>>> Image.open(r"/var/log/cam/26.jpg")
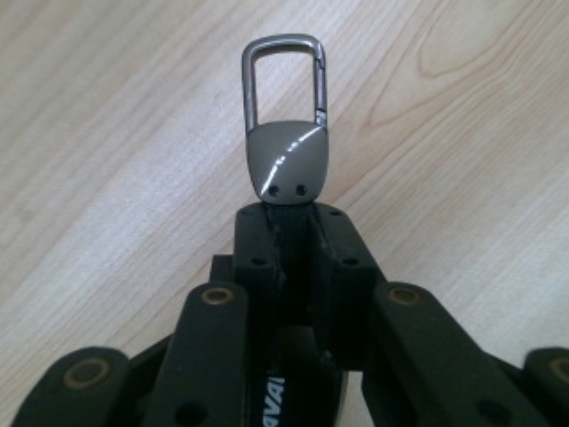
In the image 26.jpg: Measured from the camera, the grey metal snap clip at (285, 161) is 11.1 cm away.
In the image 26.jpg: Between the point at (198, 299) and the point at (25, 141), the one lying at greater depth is the point at (25, 141).
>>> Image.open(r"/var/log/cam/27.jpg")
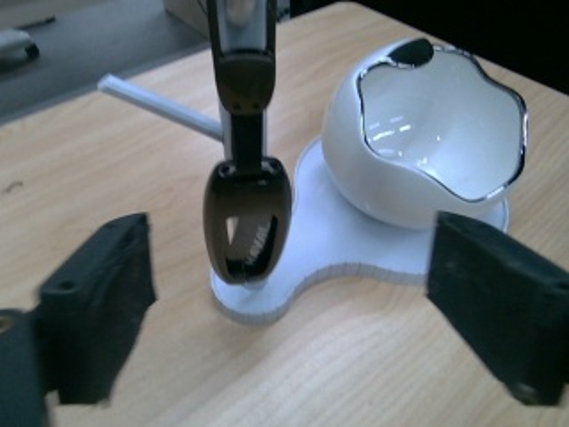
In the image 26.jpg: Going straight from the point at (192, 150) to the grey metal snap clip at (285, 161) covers 4.8 cm.
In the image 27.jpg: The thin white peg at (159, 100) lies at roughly 15.1 cm from the camera.
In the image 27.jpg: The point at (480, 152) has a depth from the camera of 29.7 cm.
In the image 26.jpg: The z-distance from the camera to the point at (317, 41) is 12.1 cm.
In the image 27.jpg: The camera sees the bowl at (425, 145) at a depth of 32.4 cm.
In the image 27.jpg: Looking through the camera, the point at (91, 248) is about 7.5 cm away.
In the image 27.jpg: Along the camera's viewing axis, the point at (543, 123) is 41.0 cm out.
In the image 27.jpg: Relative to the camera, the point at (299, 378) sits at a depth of 23.4 cm.
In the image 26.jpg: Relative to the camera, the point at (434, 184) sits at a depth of 15.1 cm.
